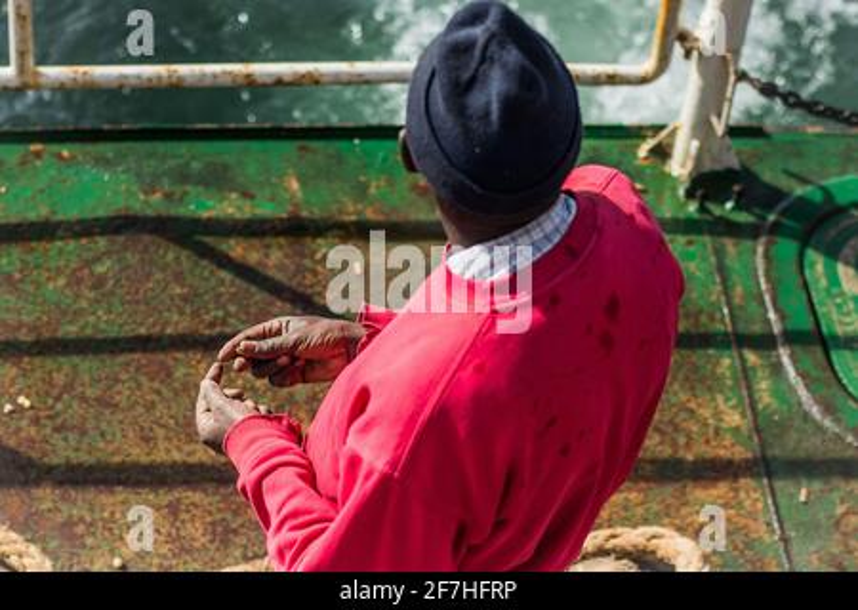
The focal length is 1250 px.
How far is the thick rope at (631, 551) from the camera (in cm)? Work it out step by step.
Edges: (568, 568), (709, 568)
Actual size ≈ 35.1 cm
Apparent size = 709 − 568 = 141 px
Depth = focal length × actual size ÷ apparent size = 1250 × 35.1 ÷ 141 = 311.2 cm
